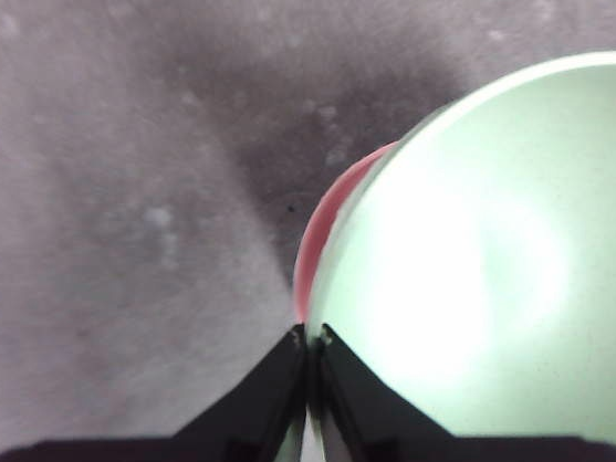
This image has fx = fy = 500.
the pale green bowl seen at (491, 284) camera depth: 0.175 metres
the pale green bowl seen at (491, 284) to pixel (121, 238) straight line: 0.228 metres
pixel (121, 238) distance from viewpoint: 0.313 metres
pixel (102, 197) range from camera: 0.316 metres
